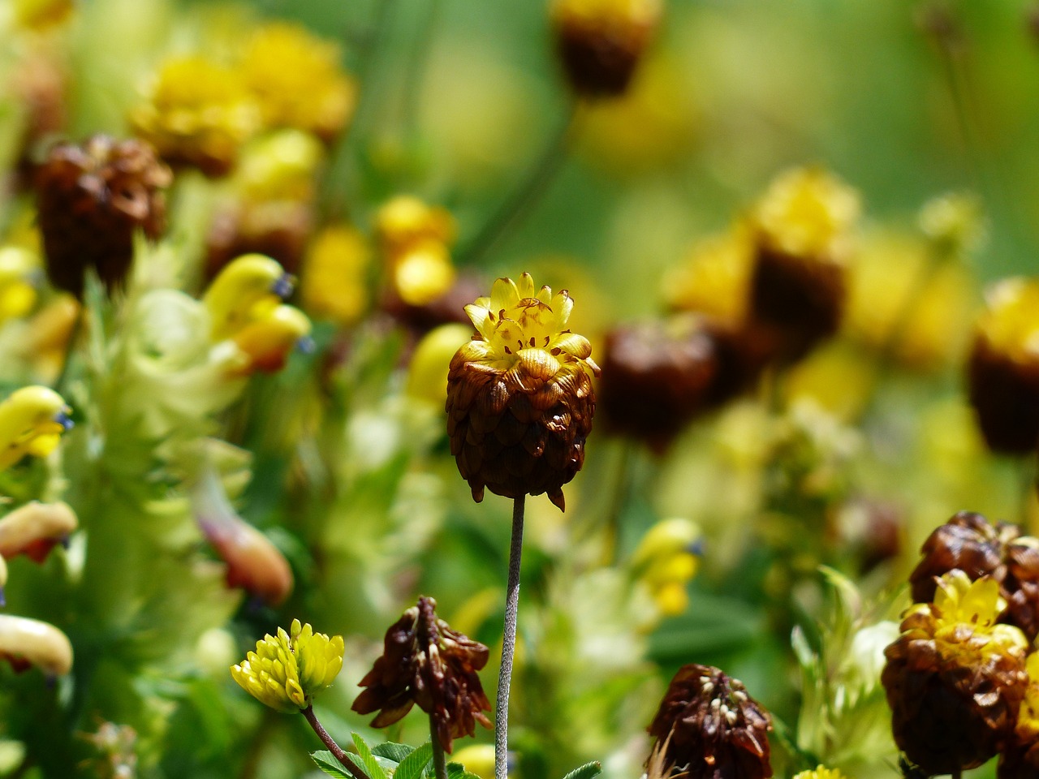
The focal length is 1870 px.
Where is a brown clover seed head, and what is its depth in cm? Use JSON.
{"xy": [519, 393], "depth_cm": 12.9}
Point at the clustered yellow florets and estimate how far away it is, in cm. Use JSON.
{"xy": [526, 330], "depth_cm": 13.2}
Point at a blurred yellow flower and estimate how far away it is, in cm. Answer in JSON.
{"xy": [197, 114], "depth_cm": 19.0}
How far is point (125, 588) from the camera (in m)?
0.162
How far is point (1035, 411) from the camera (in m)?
0.194
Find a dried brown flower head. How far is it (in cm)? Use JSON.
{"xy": [99, 208], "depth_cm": 16.4}
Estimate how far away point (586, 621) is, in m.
0.179
